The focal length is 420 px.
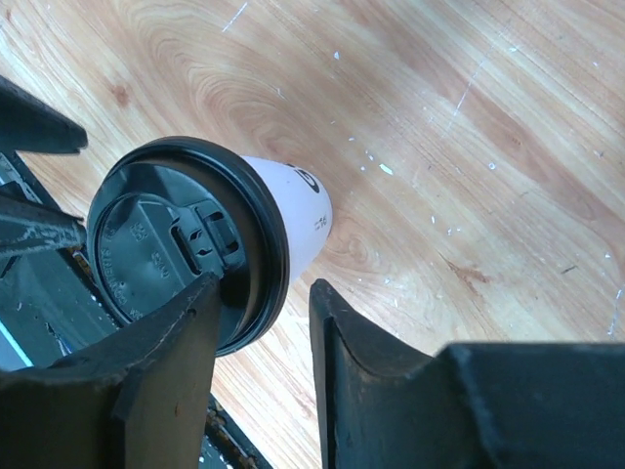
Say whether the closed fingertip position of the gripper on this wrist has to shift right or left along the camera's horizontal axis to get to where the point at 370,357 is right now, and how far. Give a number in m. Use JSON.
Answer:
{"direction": "right", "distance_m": 0.028}

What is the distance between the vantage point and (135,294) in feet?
0.545

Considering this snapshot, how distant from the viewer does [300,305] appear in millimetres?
277

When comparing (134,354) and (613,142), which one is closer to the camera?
(134,354)

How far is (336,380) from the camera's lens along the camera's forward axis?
75 mm

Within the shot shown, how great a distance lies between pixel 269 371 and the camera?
0.970 feet

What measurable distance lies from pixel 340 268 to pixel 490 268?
84mm

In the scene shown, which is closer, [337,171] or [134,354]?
[134,354]

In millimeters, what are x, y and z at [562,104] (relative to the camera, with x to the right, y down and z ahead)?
(119, -62, 208)

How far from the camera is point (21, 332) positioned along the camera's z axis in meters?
0.378

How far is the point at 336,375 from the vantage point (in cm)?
7.6

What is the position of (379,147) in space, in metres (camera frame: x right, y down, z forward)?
(0.037, -0.049, 0.241)

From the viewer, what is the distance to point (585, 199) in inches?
8.39

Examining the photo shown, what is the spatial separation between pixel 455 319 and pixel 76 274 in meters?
0.302

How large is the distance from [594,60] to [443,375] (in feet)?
0.733

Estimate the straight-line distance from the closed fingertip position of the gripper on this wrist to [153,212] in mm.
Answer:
49

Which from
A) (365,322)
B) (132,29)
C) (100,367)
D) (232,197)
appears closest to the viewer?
(100,367)

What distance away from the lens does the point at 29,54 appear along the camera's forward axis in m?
0.315

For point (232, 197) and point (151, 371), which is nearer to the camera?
point (151, 371)

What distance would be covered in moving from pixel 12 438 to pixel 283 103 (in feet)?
0.776

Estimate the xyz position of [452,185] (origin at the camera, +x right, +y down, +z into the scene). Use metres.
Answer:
(0.075, -0.027, 0.232)

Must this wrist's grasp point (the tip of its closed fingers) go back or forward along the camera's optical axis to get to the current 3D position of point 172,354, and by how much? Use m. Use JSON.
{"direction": "back", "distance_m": 0.063}

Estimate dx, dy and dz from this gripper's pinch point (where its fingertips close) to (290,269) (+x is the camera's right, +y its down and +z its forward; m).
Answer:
(0.009, -0.004, 0.008)

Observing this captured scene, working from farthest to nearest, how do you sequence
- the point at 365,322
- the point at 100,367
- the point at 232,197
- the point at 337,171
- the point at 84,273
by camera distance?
the point at 84,273
the point at 337,171
the point at 232,197
the point at 365,322
the point at 100,367

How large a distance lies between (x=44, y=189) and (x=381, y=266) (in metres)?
0.293

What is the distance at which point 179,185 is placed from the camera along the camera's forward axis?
0.474 feet

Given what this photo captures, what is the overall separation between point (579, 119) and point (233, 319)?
0.609ft
